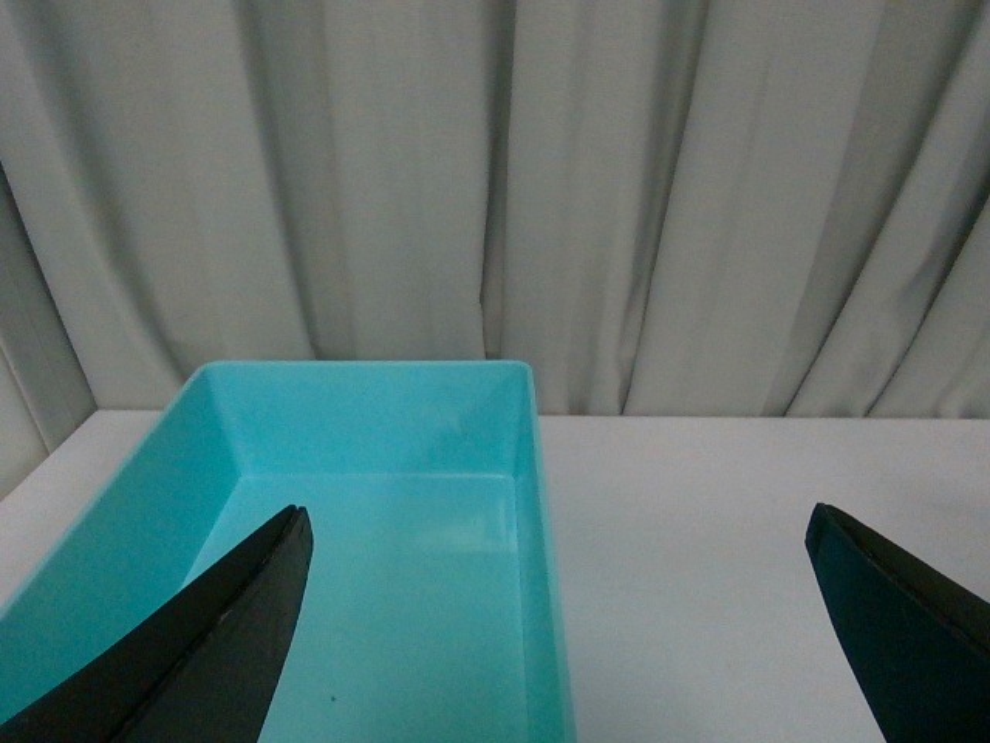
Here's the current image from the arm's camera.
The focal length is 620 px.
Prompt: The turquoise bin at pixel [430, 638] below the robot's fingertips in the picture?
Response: Yes.

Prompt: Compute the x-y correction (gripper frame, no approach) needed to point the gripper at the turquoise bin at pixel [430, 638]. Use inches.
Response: 1.8 inches left, 9.8 inches down.

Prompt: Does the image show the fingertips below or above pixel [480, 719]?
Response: Above.

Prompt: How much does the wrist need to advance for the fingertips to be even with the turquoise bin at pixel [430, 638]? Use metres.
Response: Around 0.164 metres.

